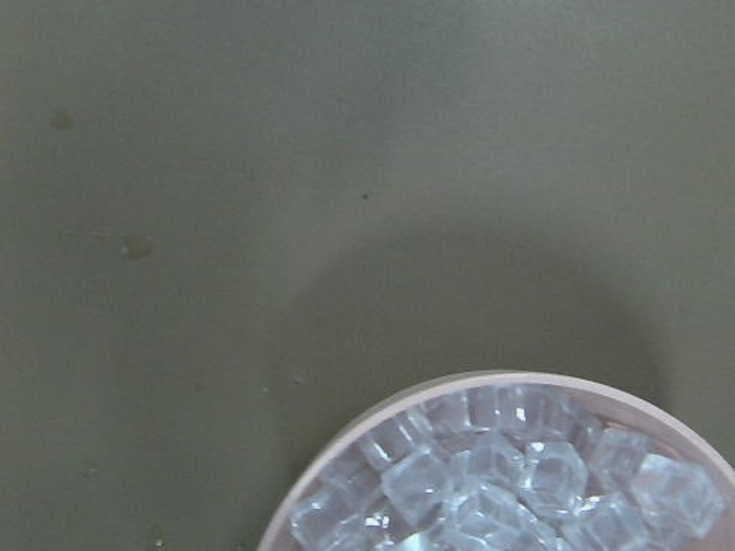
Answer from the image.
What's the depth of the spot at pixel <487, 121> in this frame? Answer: 13.0 inches or so.
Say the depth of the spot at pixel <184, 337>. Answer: It's about 13.2 inches away.
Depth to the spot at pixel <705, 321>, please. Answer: Its depth is about 13.6 inches.
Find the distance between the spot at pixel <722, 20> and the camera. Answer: Around 13.1 inches.
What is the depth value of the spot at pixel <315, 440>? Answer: Estimated at 13.5 inches.
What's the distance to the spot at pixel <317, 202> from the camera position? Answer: The camera is 13.0 inches from the spot at pixel <317, 202>.
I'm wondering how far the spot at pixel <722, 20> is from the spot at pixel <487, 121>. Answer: Straight line: 4.8 inches.
